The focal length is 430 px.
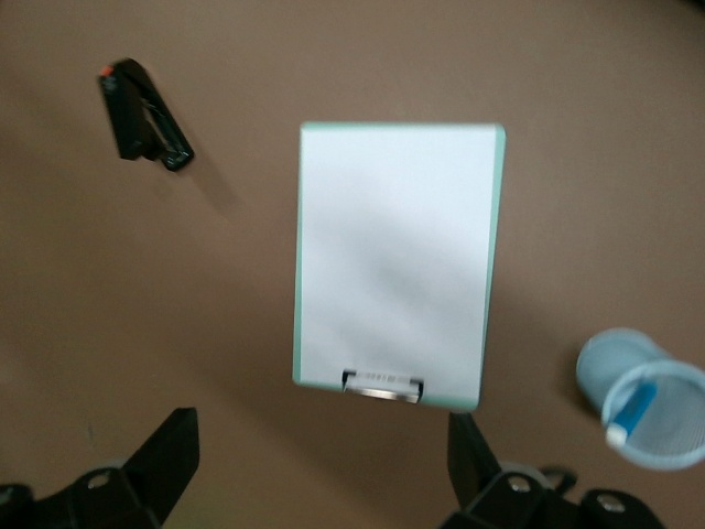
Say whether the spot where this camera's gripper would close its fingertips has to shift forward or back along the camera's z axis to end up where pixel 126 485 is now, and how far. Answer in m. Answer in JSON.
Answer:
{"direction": "back", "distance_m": 0.056}

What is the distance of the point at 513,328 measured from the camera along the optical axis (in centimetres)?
46.2

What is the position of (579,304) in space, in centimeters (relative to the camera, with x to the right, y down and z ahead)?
(23.6, 4.0, 44.5)

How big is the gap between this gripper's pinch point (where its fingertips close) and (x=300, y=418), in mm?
396

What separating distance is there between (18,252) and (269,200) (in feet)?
1.279

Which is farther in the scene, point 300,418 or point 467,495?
point 300,418

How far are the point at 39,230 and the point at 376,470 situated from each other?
0.554m

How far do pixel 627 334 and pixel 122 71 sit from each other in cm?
61.4

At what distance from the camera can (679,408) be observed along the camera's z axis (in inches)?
15.40

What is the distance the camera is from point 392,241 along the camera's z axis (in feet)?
1.565

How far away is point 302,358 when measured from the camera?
52.0 centimetres

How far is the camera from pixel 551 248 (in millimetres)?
444

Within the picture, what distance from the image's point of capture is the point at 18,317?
0.611m

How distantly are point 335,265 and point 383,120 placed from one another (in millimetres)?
169

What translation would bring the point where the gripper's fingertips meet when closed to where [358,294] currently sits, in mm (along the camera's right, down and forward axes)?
(15, -27, 330)

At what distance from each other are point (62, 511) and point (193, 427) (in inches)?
1.90

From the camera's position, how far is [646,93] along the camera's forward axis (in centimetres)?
40.8

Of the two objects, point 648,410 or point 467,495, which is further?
point 648,410

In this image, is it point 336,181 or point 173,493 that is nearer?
point 173,493

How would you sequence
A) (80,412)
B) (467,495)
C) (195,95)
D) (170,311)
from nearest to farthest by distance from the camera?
(467,495)
(195,95)
(170,311)
(80,412)

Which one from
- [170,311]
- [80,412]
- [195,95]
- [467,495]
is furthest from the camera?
[80,412]

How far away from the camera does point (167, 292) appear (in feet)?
1.809

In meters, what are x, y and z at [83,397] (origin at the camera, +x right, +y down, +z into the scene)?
(-0.389, 0.187, 0.604)

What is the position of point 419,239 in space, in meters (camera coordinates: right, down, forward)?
(0.071, -0.029, 0.471)

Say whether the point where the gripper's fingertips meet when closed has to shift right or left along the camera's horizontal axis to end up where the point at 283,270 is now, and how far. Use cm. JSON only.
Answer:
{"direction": "left", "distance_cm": 7.5}

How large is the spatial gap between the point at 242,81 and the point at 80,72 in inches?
8.87

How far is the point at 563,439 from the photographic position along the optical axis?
0.466 meters
